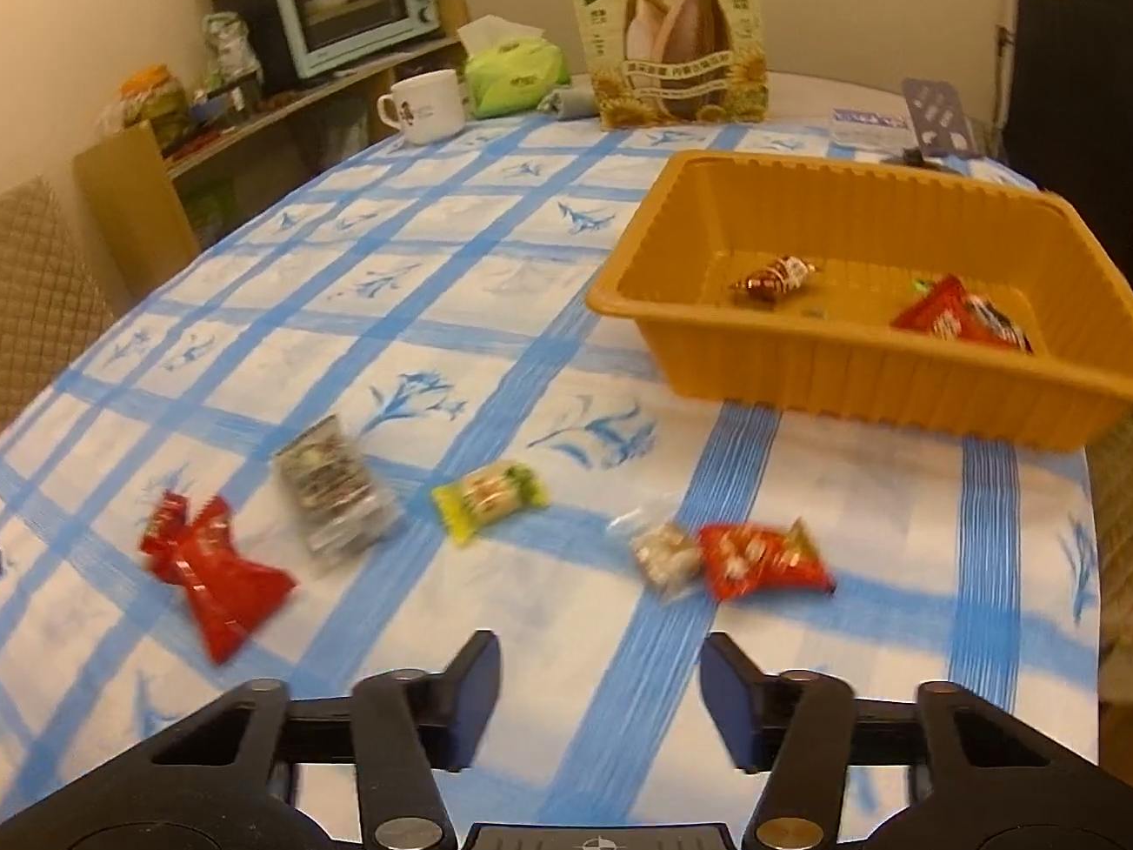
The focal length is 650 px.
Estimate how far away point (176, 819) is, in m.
0.050
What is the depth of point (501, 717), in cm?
21.9
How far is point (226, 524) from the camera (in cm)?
27.3
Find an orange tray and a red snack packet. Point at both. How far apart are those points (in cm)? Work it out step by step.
Orange tray: pixel (718, 216), depth ≈ 40.7 cm
Red snack packet: pixel (747, 558), depth ≈ 23.4 cm
Offset in the image plane ≈ 21.2 cm
Depth offset = 40.7 − 23.4 = 17.3 cm
Distance = √(offset in the image plane² + depth offset²) = √(21.2² + 17.3²) = 27.4 cm
